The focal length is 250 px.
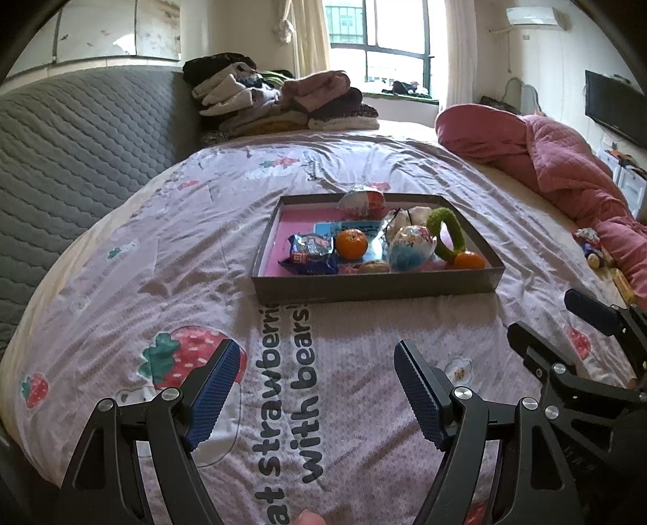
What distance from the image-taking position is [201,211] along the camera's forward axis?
45.8 centimetres

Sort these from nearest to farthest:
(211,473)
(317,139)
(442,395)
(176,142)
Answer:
1. (442,395)
2. (211,473)
3. (317,139)
4. (176,142)

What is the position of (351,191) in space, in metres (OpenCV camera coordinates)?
(0.052, -0.139, 0.387)

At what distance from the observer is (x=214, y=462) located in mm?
140

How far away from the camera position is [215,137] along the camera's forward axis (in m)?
1.118

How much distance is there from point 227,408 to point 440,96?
136.03 inches

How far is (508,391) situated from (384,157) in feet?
2.218

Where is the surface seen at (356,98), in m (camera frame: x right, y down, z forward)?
(0.192, -0.934, 1.054)

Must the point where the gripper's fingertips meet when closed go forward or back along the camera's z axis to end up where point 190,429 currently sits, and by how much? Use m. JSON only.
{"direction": "back", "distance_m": 0.071}

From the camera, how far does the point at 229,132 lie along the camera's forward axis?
114.2 centimetres

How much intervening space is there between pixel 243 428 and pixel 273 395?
39 mm

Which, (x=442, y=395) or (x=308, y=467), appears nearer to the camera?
(x=442, y=395)

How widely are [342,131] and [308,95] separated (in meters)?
0.270

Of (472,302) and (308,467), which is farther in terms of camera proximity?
(472,302)

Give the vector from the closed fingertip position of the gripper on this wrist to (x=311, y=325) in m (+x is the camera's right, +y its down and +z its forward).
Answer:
(-0.007, 0.013, 0.115)

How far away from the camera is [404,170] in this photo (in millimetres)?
591

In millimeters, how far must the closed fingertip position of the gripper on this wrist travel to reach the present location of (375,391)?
94

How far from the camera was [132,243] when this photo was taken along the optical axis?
36.7 cm

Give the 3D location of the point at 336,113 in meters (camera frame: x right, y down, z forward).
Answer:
(0.088, -0.845, 1.091)

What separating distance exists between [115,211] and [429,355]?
0.819m

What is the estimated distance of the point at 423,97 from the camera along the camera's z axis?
7.468 ft

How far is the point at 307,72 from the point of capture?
1.929 metres

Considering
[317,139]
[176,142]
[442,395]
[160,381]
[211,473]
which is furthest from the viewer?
[176,142]

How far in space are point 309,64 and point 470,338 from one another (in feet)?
9.101

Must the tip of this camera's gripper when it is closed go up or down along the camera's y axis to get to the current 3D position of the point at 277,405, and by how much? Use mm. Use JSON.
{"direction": "down", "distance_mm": 69}

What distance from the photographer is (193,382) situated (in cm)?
7.8

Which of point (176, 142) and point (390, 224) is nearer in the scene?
point (390, 224)
